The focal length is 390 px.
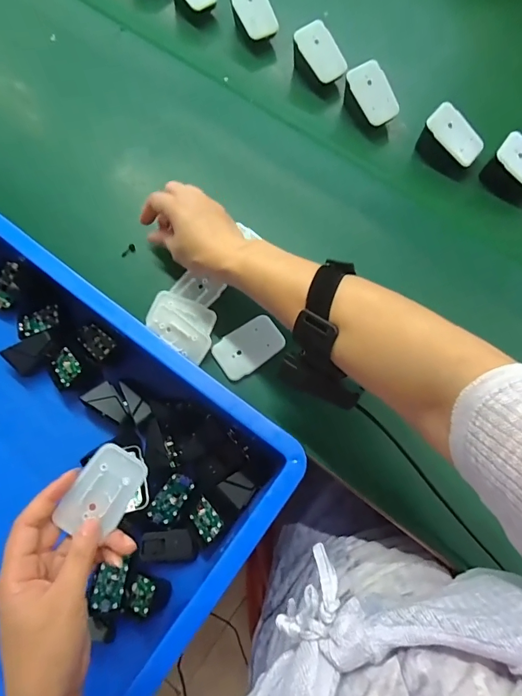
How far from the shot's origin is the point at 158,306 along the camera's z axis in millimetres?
406

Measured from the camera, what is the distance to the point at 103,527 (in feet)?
0.980

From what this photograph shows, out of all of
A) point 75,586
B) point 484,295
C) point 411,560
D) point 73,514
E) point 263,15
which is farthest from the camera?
point 263,15

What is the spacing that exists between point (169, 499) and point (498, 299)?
42.8 centimetres

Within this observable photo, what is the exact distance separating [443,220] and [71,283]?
413mm

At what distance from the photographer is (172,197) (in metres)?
0.360

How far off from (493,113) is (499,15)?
124 mm

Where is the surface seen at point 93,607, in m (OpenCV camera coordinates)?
(-0.170, 0.264, 0.400)

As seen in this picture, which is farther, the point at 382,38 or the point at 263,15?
the point at 382,38

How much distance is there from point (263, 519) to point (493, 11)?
0.745 m

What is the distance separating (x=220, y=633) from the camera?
90.0 centimetres

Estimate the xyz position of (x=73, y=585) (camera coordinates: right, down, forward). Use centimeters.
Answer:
(-12.5, 15.8, 26.2)

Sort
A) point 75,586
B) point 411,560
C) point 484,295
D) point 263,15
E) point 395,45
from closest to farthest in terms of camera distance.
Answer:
point 75,586 → point 411,560 → point 484,295 → point 263,15 → point 395,45

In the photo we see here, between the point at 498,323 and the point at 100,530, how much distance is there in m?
0.442

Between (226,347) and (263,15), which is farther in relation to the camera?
(263,15)

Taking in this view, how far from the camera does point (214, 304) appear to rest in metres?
0.413

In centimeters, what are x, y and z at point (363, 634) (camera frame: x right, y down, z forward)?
(5.8, 16.3, 22.3)

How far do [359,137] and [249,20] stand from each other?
19.6 cm

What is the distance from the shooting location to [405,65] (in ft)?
2.341

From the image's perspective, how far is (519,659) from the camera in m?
0.173

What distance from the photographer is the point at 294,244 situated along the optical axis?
1.580 ft

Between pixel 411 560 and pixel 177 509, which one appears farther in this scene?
pixel 177 509

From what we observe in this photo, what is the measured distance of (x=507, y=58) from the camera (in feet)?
1.883
